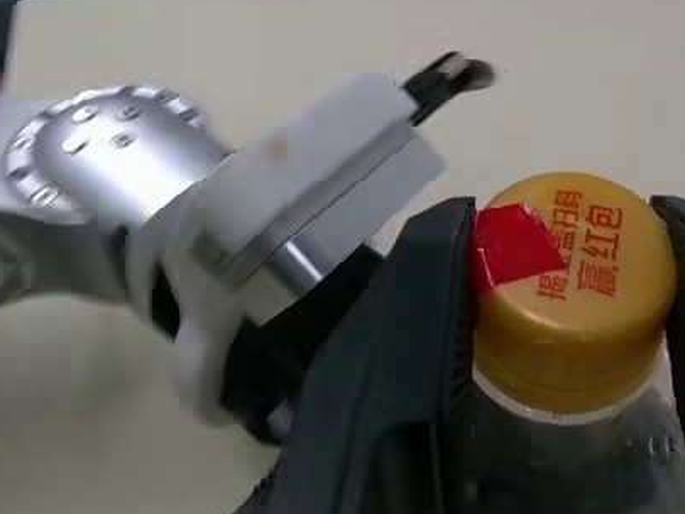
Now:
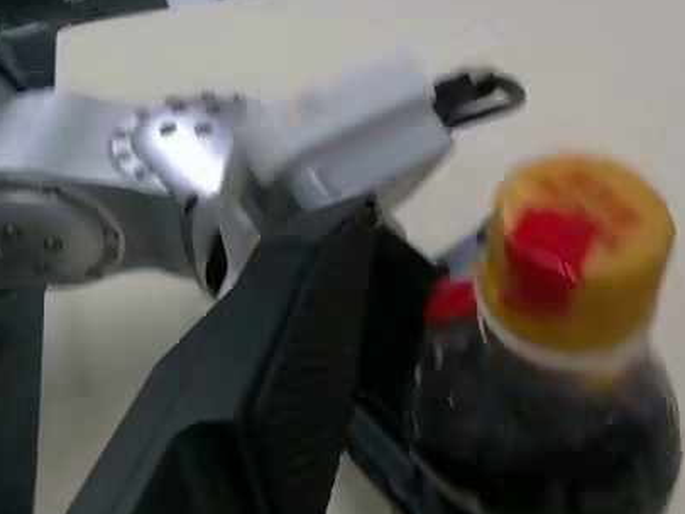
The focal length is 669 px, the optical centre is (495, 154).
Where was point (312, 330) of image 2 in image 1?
on the gripper
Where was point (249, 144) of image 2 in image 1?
moved
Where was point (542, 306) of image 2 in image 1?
moved
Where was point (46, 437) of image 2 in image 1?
out of view
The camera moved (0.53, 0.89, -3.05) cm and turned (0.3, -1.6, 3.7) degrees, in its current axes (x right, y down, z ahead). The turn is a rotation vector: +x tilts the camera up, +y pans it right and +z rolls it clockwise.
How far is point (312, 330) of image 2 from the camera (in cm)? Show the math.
Match in image 1: it moves with the camera, so can't triangulate
Depth: about 7.2 cm
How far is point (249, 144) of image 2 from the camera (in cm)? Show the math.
Match in image 1: it moved, so can't triangulate
Depth: about 14.2 cm
